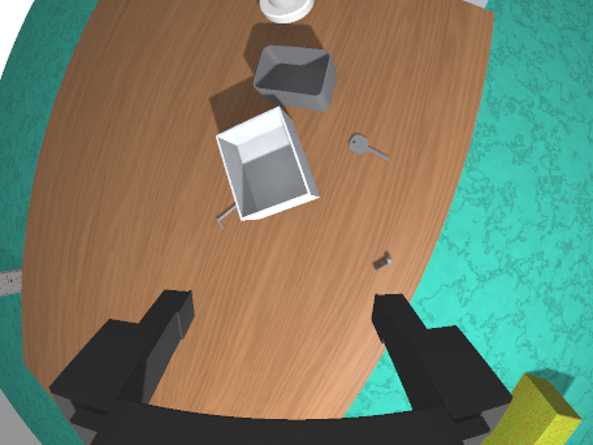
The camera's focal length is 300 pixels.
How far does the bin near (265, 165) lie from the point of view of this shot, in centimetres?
about 42.8 centimetres
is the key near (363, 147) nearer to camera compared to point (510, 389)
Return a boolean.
true
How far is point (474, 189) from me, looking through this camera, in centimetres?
about 114.7 centimetres
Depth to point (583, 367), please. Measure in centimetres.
about 97.7 centimetres
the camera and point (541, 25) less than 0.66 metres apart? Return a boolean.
false
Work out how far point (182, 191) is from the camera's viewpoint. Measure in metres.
about 0.468 metres
